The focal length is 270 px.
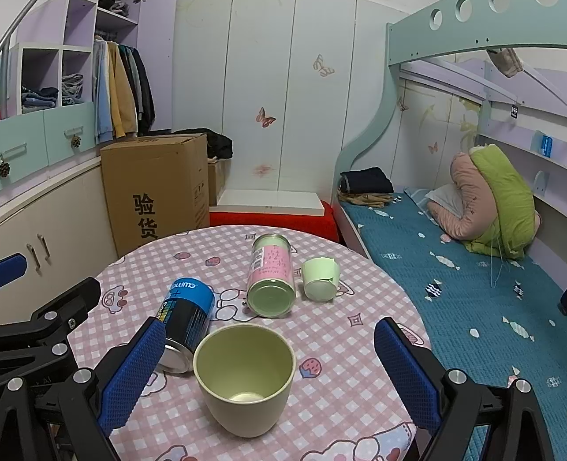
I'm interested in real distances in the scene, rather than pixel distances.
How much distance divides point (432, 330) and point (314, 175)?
1319mm

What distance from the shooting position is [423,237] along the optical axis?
50.91 inches

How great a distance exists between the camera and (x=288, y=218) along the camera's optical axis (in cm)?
153.7

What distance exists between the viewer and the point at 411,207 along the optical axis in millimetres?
1640

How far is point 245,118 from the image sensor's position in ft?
5.335

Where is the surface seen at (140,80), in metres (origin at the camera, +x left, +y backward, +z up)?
(0.821, -1.254, 0.894)

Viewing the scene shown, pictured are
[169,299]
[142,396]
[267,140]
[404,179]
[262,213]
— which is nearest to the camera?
[142,396]

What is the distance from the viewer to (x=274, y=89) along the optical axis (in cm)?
155.0

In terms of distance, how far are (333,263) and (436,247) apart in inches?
41.56

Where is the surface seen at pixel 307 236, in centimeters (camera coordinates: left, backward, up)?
(-5.4, -60.0, -1.3)

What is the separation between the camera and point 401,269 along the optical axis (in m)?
1.013

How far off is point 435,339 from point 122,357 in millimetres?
849

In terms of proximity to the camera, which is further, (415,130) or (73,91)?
(415,130)

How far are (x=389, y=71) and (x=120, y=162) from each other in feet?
5.411

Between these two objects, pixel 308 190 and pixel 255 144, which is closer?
pixel 255 144

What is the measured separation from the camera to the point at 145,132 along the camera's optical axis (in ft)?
4.733

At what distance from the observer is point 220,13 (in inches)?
50.52

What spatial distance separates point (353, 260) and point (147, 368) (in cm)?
48.1

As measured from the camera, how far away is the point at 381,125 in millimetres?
1628

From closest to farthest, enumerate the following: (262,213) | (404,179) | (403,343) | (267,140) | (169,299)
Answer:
(403,343), (169,299), (262,213), (267,140), (404,179)

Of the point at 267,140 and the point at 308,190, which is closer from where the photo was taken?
the point at 267,140

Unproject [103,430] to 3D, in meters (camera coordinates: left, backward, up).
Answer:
(0.047, -0.045, -0.053)

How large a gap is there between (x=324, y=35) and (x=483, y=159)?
3.989 ft
